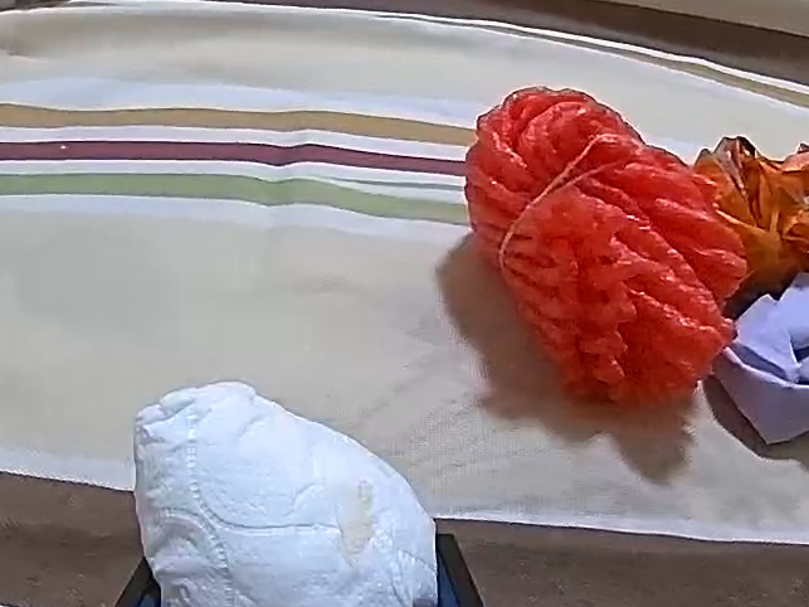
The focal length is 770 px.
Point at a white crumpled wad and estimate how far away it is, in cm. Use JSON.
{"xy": [287, 588], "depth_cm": 9.3}
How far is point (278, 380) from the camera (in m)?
0.165
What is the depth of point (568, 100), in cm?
16.2
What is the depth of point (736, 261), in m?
0.147
